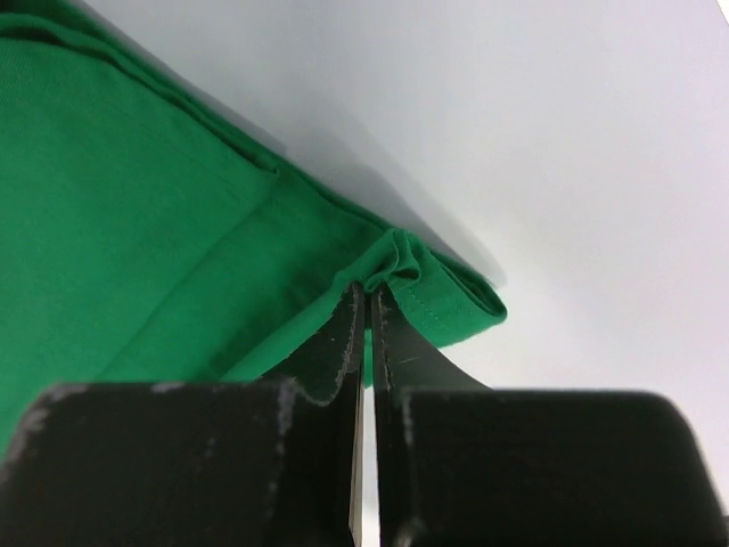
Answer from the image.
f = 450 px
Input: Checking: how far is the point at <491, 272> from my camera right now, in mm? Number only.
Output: 195
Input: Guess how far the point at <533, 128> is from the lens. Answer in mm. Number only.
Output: 155
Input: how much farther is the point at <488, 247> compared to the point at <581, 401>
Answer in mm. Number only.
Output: 150
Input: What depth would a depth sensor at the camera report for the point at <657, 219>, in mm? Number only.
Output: 172
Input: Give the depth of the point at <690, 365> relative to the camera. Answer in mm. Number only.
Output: 220
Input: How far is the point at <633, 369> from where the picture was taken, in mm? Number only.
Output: 225
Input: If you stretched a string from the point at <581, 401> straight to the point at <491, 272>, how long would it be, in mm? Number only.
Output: 163
